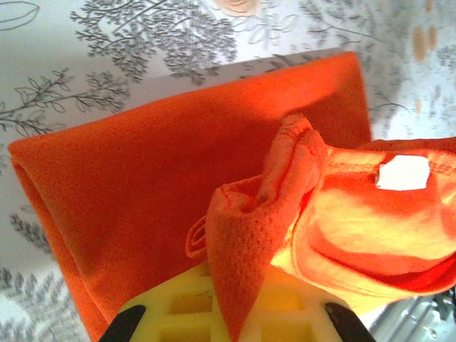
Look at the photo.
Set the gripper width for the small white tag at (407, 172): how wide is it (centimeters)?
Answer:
1.8
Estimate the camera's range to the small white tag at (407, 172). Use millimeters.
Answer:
133
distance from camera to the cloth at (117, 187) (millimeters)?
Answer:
116
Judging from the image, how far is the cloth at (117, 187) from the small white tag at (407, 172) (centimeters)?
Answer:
13.5
